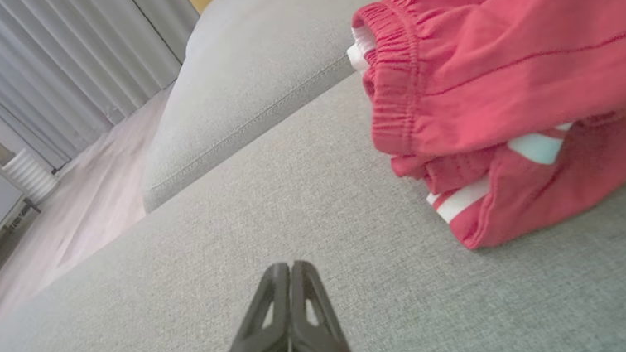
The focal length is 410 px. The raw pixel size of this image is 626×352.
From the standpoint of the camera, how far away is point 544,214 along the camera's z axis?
0.16 m

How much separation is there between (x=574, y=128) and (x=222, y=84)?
2.124ft

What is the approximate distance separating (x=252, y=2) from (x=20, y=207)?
96.12 inches

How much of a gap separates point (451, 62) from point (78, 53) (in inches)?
159.65

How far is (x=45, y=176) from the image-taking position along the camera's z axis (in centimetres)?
321.8

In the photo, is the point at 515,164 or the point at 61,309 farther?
the point at 61,309

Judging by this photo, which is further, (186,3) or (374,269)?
(186,3)

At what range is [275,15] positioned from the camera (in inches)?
36.75

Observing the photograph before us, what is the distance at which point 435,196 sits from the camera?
0.19m

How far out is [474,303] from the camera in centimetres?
15.9

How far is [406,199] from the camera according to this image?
8.67 inches

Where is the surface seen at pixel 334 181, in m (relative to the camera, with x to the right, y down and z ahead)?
(0.014, 0.004, 0.267)

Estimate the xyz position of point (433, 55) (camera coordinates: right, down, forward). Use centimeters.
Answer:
(4.9, -4.8, 17.9)

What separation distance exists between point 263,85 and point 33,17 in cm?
365.0

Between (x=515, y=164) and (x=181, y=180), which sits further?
(x=181, y=180)

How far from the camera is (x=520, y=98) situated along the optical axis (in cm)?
15.0

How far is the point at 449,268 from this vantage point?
175 millimetres

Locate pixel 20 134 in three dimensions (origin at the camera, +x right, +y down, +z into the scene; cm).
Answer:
(-270.9, -39.5, 367.8)

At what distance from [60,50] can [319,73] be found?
3691 mm

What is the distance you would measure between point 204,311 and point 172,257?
89 mm

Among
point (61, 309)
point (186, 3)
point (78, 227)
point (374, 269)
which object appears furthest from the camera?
point (186, 3)

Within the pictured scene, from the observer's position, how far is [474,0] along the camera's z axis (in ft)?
0.68

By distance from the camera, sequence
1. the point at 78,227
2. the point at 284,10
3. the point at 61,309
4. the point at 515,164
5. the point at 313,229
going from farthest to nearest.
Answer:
the point at 78,227
the point at 284,10
the point at 61,309
the point at 313,229
the point at 515,164
